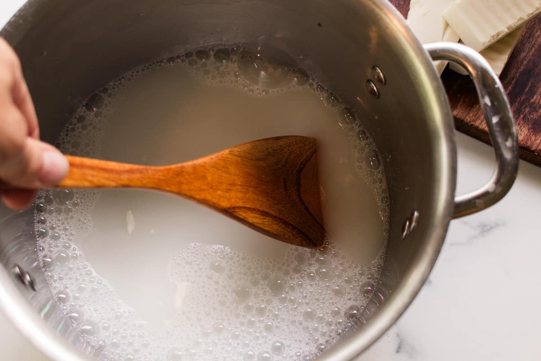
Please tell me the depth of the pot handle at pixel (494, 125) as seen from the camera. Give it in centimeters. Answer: Depth: 38.3 cm.
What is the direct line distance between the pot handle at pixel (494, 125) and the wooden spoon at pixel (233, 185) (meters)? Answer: Just about 0.153 m.
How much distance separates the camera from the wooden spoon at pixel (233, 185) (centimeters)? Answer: 43.2 cm from the camera.
